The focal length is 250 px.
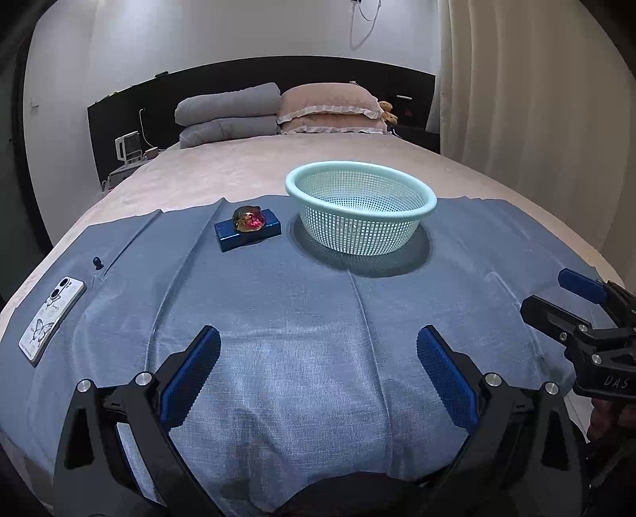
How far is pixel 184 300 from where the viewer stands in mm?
230

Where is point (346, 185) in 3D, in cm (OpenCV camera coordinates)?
(5.1, -12.6, 40.2)

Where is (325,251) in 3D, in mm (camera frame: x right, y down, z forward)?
(11, -9, 310)

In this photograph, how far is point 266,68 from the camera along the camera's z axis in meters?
1.29

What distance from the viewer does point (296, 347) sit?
196 mm

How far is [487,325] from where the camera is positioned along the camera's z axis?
205 mm

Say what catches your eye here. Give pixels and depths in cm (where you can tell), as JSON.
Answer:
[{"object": "mint-green mesh basket", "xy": [360, 211]}, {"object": "blue cloth", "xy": [278, 318], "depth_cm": 22.0}, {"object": "blue box", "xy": [229, 238], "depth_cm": 30.7}, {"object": "small dark knob", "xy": [97, 261]}, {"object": "white phone", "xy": [52, 318]}]

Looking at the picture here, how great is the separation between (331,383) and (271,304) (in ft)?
0.33

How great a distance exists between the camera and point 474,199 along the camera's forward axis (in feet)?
1.55

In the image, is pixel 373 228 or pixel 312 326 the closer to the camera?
pixel 312 326

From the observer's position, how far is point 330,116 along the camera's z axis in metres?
1.29

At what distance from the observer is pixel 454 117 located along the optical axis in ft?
4.18

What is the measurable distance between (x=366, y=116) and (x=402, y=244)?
131.7 centimetres

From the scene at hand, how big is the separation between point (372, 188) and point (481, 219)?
0.756 feet

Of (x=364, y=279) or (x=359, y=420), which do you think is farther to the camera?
(x=364, y=279)

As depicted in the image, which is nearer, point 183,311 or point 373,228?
point 183,311

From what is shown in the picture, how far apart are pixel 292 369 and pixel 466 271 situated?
248 millimetres

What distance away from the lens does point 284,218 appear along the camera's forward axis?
378 mm
